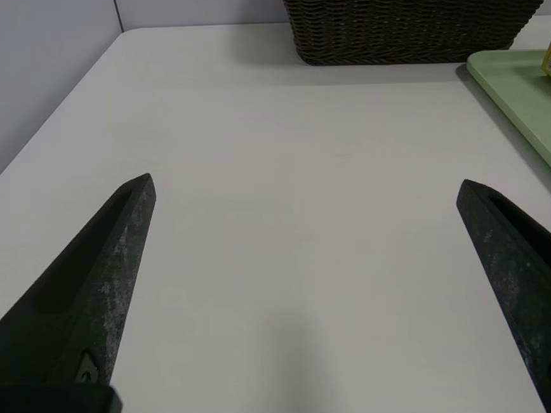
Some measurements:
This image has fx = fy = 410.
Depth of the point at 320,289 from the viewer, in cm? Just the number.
22.8
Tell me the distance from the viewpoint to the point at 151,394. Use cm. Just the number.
18.7
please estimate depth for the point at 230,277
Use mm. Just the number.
236
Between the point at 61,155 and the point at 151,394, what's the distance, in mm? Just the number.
235
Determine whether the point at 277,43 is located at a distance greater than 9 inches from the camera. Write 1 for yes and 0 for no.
1
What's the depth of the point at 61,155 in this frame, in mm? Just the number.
341
